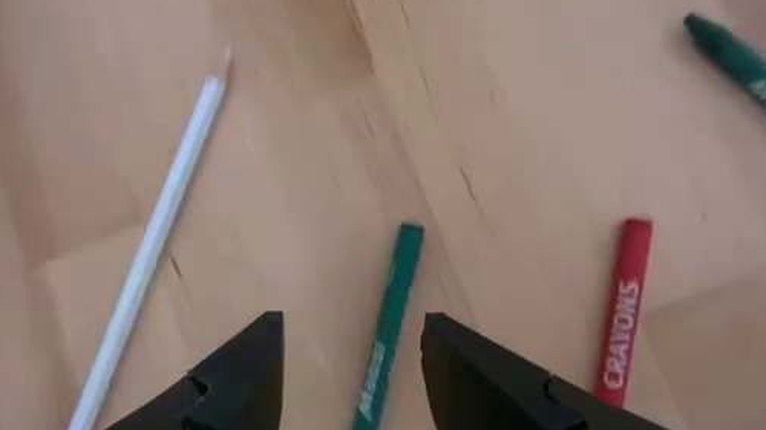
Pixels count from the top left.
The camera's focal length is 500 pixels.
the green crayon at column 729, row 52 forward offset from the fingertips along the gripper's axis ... 2.7 in
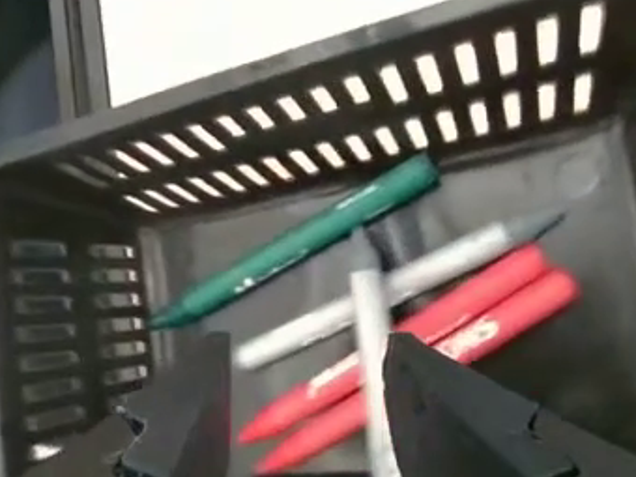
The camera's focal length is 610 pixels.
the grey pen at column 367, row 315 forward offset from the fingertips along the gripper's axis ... 1.3 in
